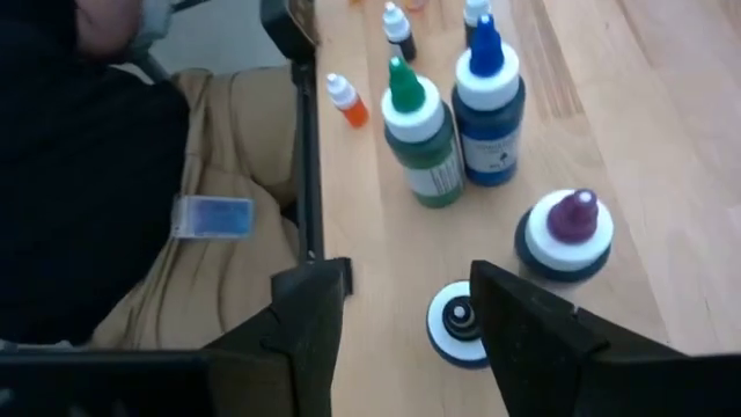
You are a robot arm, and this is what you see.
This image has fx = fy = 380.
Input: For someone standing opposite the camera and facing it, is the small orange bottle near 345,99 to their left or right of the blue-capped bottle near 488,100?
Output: right
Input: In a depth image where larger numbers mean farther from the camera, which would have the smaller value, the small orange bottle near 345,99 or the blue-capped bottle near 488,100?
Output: the blue-capped bottle
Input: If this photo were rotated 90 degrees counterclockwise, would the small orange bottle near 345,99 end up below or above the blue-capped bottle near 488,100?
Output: below
